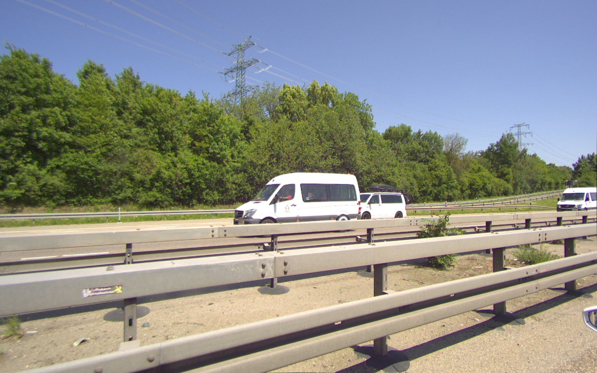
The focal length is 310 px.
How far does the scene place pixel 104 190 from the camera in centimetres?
2647

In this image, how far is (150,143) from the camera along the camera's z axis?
3013cm

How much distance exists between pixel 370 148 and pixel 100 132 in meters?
43.1

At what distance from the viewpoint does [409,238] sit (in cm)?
686

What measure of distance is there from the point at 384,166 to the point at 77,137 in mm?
39195

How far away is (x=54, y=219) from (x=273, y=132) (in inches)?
918

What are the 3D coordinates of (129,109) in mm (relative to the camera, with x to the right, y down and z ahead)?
(-17806, -7960, 31895)

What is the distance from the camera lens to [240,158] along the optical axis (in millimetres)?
35096

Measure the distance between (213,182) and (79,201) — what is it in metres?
11.7

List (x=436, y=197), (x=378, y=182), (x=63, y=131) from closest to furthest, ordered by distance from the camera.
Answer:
(x=378, y=182) < (x=63, y=131) < (x=436, y=197)

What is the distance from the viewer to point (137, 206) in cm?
2713

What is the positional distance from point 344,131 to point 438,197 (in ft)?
101

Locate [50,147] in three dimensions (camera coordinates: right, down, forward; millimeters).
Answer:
(-20519, -3264, 25054)

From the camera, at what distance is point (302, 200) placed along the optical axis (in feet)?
43.6

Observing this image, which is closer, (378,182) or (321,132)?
(378,182)

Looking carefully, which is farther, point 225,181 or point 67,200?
point 225,181

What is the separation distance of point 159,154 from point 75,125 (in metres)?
6.93

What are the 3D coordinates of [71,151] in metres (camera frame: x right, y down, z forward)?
(-18.13, -2.85, 24.23)

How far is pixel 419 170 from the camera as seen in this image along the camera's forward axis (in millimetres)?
56897

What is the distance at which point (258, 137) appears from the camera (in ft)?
112

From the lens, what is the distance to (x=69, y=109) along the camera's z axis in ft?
83.3

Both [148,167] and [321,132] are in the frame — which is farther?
[321,132]

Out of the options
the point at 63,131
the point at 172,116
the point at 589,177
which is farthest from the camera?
the point at 589,177
